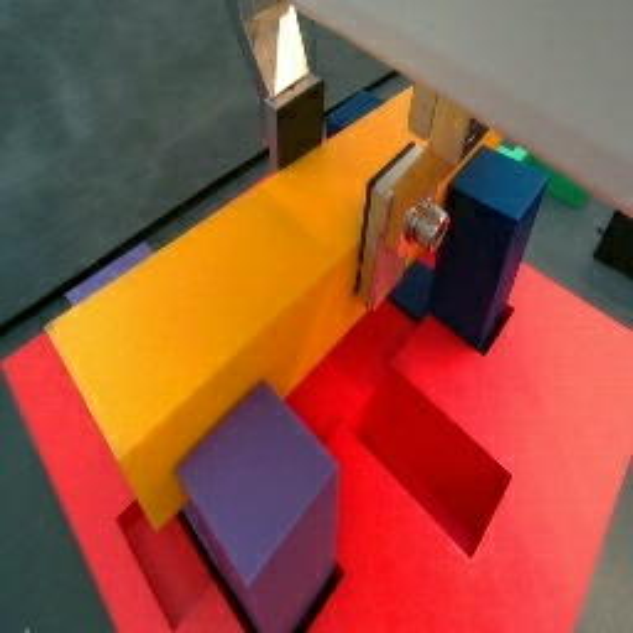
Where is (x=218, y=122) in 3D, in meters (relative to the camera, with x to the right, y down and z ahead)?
(-0.083, -0.137, 0.357)

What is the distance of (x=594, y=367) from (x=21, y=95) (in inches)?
15.12

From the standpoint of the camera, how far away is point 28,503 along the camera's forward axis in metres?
0.206

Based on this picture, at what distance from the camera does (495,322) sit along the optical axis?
20.8 centimetres

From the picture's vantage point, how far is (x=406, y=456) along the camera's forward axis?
0.200 metres

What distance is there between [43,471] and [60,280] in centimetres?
11.7

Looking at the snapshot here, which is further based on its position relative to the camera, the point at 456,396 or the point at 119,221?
the point at 119,221

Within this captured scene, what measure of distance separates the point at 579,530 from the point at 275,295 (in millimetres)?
133

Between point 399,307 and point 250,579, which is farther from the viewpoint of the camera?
point 399,307

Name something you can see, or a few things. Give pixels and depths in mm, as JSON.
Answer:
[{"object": "blue post", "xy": [493, 241], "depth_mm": 158}, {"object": "purple post", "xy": [258, 490], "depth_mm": 95}]

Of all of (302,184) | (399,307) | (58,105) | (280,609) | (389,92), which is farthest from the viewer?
(389,92)

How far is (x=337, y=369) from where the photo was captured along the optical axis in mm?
196

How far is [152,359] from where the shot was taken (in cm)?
9.6

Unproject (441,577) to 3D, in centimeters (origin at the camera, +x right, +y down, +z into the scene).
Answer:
(4.7, 6.9, 13.6)

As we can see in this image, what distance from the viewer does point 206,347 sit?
9.9 centimetres

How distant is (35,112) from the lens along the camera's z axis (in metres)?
0.283

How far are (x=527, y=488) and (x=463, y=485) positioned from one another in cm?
3.1

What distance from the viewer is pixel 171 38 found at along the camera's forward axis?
336 millimetres
